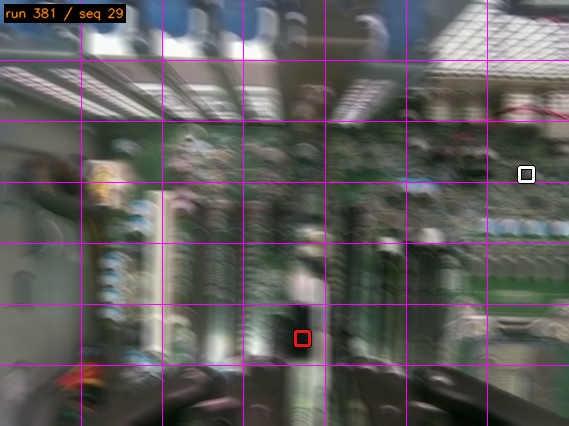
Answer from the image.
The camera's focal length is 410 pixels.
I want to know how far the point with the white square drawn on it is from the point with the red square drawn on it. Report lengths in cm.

~16.1 centimetres.

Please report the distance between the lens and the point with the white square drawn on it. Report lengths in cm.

~21.5 centimetres.

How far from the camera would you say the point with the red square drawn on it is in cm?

~13.4 centimetres.

